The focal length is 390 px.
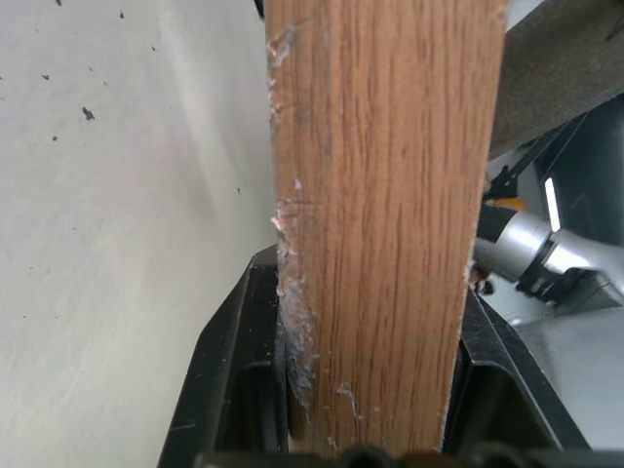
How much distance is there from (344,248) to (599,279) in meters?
0.328

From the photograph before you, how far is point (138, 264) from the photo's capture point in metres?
0.155

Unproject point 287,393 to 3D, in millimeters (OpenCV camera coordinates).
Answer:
(-4, 27, 66)

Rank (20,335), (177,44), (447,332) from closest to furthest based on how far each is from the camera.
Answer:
1. (447,332)
2. (20,335)
3. (177,44)

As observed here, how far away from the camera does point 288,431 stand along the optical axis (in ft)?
0.224

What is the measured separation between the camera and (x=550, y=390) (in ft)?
0.201

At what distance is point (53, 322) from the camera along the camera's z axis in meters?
0.118

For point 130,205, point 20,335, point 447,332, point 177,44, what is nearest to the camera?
point 447,332

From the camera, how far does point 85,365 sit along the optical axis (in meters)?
0.126

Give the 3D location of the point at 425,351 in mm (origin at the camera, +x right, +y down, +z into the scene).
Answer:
(18, 18, 60)

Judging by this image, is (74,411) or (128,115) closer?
(74,411)

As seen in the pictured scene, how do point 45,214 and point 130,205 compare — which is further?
point 130,205

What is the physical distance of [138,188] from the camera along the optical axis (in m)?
0.160

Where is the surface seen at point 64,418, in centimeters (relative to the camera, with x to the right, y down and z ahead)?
(-7.6, 5.7, 11.7)

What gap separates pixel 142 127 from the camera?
0.543ft

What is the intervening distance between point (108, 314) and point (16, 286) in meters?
0.034

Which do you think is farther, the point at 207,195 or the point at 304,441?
the point at 207,195

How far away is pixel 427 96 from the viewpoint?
54mm

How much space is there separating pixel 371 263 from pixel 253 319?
1.03 inches

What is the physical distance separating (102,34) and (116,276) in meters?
0.095

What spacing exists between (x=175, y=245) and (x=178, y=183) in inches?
1.20

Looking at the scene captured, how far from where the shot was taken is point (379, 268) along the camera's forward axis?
0.056 metres

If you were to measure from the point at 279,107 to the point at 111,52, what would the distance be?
0.438 feet
